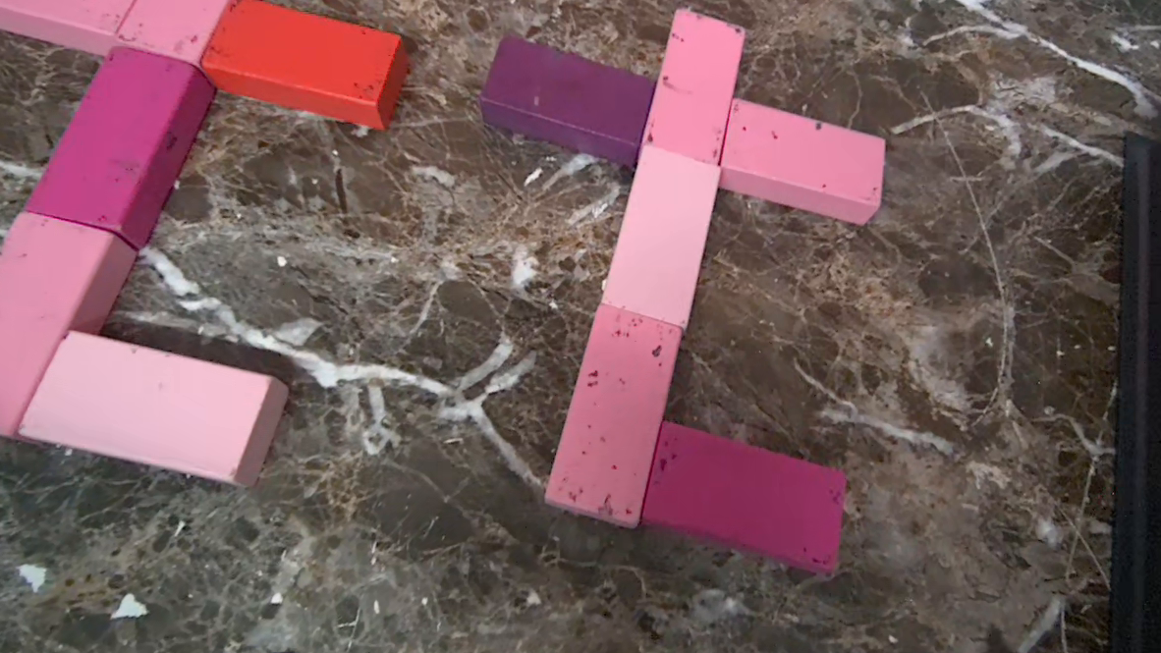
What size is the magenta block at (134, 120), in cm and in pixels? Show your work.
Actual size: about 5.9 cm
Opposite edges: (86, 225), (164, 57)
Apparent size = sqrt((164 - 86)^2 + (225 - 57)^2) = 185 px
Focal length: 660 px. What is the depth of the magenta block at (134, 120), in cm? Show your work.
Depth = focal length * actual size / apparent size = 660 * 5.9 / 185 = 21.0 cm
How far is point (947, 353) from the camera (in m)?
0.242
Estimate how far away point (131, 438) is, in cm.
18.5
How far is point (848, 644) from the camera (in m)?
0.206
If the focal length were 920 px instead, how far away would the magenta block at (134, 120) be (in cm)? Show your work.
Depth = focal length * actual size / apparent size = 920 * 5.9 / 185 = 29.3 cm
